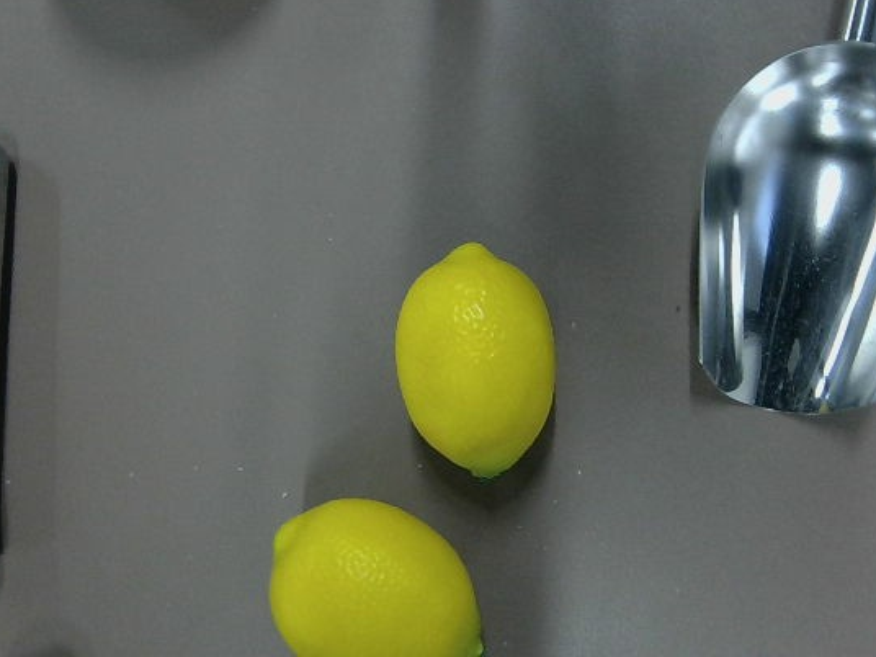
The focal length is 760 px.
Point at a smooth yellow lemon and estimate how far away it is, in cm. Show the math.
Location: (365, 584)
Endpoints: (272, 577), (468, 577)
Size in the image = 468 - 272 = 196 px
Real size ≈ 7.6 cm
Depth = focal length * real size / size in the image = 760 * 7.6 / 196 = 29.5 cm
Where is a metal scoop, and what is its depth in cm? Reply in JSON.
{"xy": [837, 167], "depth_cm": 30.1}
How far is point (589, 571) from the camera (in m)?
0.323
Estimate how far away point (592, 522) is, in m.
0.326
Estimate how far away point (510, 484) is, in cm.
33.3
